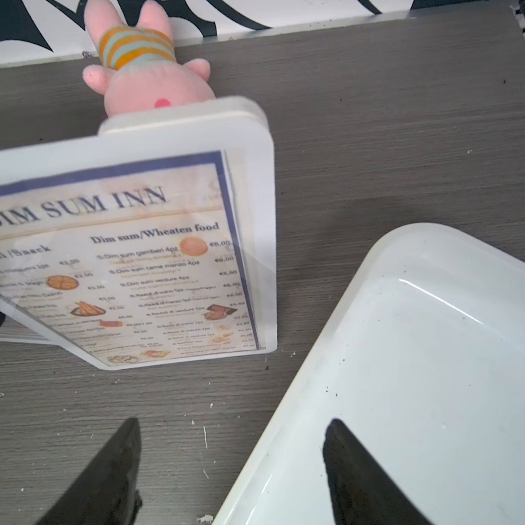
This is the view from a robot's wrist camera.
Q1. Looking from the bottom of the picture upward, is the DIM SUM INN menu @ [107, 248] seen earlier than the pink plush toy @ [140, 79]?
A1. yes

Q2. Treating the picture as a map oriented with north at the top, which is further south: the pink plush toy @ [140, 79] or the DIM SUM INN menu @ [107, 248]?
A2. the DIM SUM INN menu

